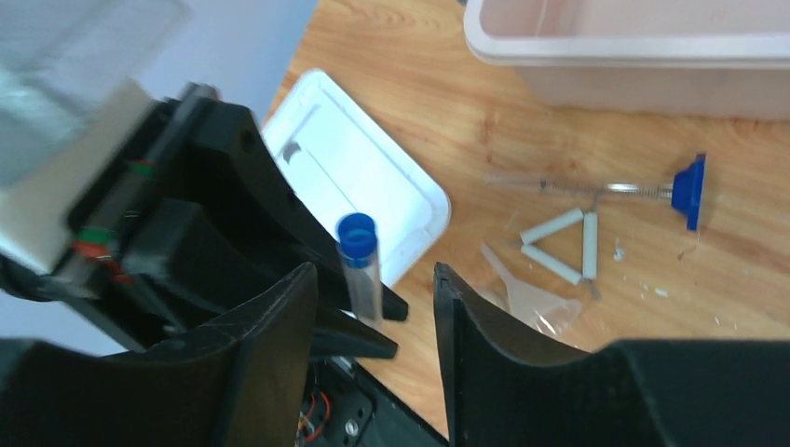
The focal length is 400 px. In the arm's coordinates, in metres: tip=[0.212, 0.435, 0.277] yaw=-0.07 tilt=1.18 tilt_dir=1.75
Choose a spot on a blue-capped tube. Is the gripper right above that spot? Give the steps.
Blue-capped tube: at (358, 246)
Spot straight below the gripper: (375, 273)
Offset right in the image ~ 0.011 m, ignoring height (the point only appears left of the landing spot because of the viewpoint)
Offset up in the image ~ 0.006 m
Image right, in the arm's axes = (cos(yaw), sin(yaw)) = (cos(-0.07), sin(-0.07)) = (0.998, -0.070)
Image up, in the arm's axes = (-sin(yaw), cos(yaw)) = (0.070, 0.998)
Move = offset right * image right + offset up * image up = 0.011 * (0.998, -0.070) + 0.006 * (0.070, 0.998) = (0.011, 0.005) m
New position = tip + move = (0.212, 0.435) + (0.011, 0.005) = (0.223, 0.440) m
Length of the move = sqrt(0.011**2 + 0.005**2) = 0.012 m
Lined up (within 0.02 m)? 0.012 < 0.02, so yes
